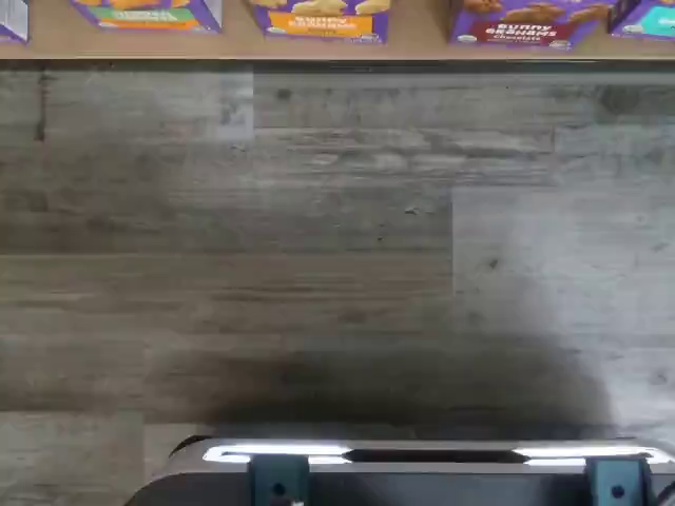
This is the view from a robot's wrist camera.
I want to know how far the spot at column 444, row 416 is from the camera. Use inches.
31.3 in
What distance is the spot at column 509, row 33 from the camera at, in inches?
26.2 in
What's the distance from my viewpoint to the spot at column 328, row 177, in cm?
79.3 cm
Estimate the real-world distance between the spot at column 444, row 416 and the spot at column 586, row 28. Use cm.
46.8 cm
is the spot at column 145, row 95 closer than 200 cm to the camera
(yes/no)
yes
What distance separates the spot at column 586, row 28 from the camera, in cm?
64.5 cm
